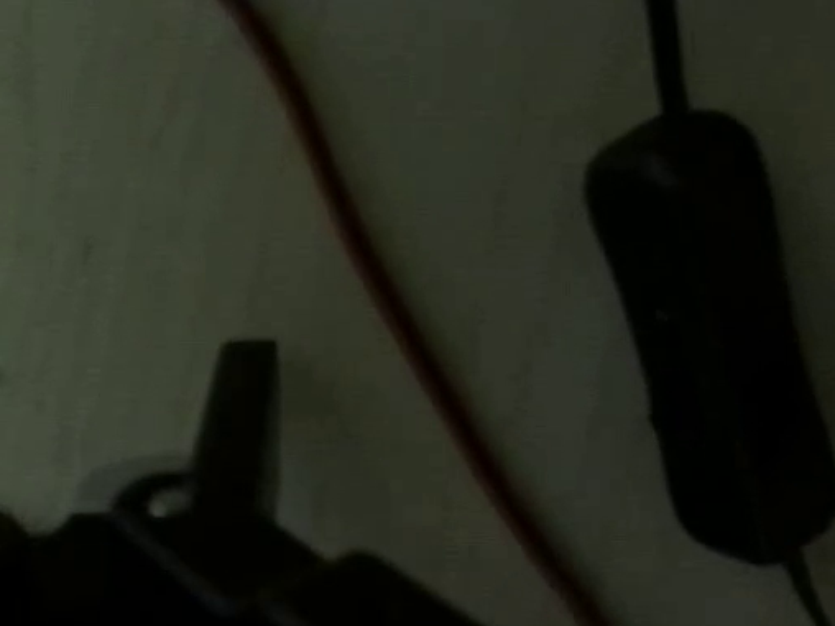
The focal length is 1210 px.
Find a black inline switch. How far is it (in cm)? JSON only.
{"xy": [678, 183], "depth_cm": 14.5}
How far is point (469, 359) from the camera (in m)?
0.163
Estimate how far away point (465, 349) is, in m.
0.163
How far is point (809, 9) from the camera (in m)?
0.159
